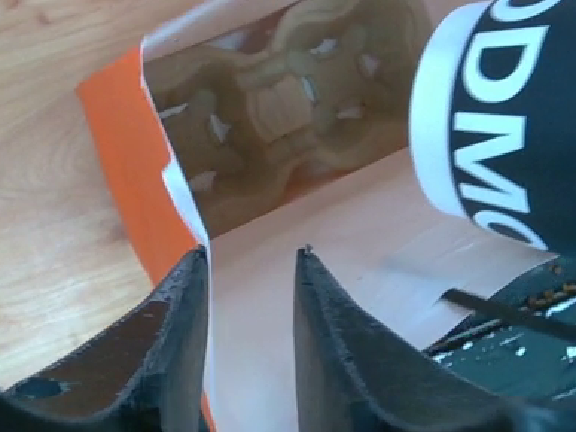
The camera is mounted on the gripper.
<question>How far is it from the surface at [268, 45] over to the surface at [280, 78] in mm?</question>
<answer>22 mm</answer>
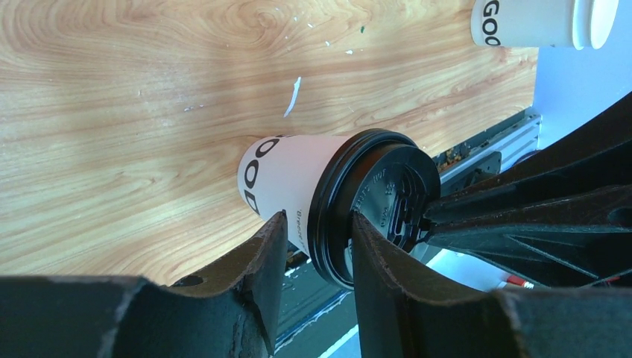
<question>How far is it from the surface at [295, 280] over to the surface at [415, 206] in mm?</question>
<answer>162 mm</answer>
